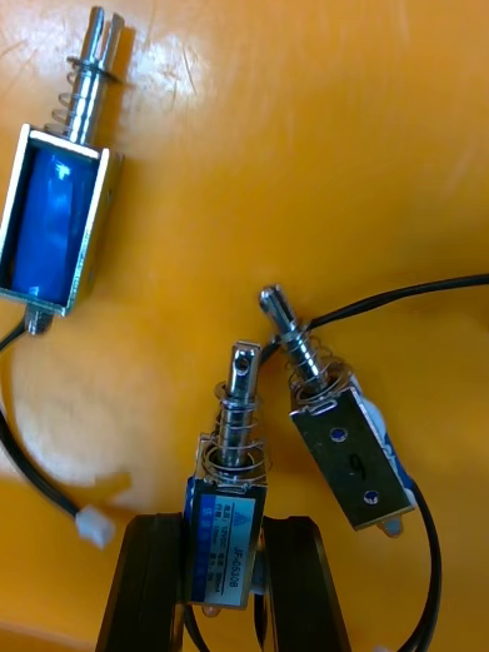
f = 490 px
| the surface at [309, 550] distance from viewpoint | 3.6 in |
| the surface at [145, 33] distance from viewpoint | 3.4 in |
| the surface at [73, 377] distance from viewpoint | 4.4 in |
| the surface at [284, 597] distance from viewpoint | 3.3 in |
